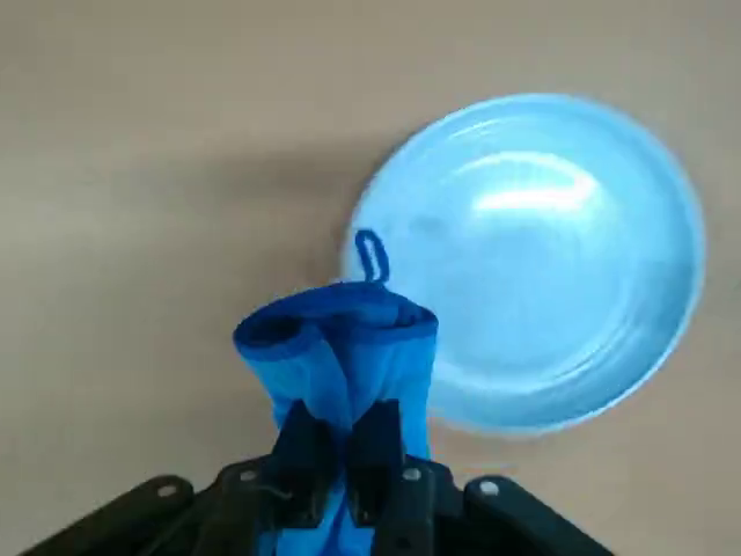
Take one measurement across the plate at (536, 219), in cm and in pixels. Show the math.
True size ≈ 19.5 cm
Edge pixels: (444, 118), (626, 396)
Apparent size = sqrt((626 - 444)^2 + (396 - 118)^2) = 332 px
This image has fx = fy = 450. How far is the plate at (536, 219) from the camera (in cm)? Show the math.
Depth = focal length * true size / apparent size = 450 * 19.5 / 332 = 26.4 cm
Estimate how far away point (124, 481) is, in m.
0.343
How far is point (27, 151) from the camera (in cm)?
28.5
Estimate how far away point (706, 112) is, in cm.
24.9
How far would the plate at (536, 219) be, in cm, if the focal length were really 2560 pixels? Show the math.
Depth = focal length * true size / apparent size = 2560 * 19.5 / 332 = 150.4 cm
